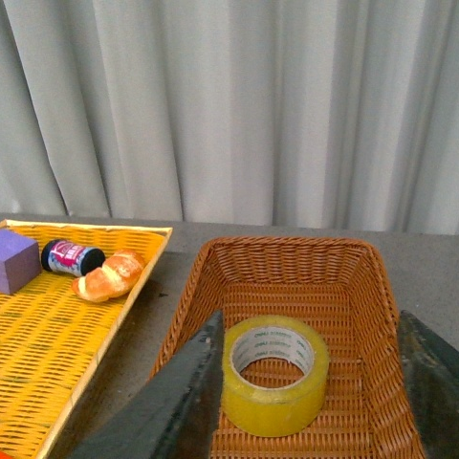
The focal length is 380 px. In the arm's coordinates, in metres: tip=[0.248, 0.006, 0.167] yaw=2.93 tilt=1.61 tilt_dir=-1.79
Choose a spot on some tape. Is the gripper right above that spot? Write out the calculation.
Tape: at (266, 411)
Where the gripper would land: below the picture
Error right in the picture ≈ -0.017 m
Error up in the picture ≈ 0.147 m
Picture right, in the arm's axes = (cos(yaw), sin(yaw)) = (cos(2.93), sin(2.93)) = (-0.978, 0.210)
Picture up, in the arm's axes = (-sin(yaw), cos(yaw)) = (-0.210, -0.978)
Move = error right × picture right + error up × picture up = -0.017 × (-0.978, 0.210) + 0.147 × (-0.210, -0.978) = (-0.014, -0.147) m
Target = tip + move = (0.248, 0.006) + (-0.014, -0.147) = (0.234, -0.141) m
Distance to move = √((-0.014)² + (-0.147)²) = 0.148 m
Lined up (within 0.02 m)? 0.148 ≥ 0.02, so no
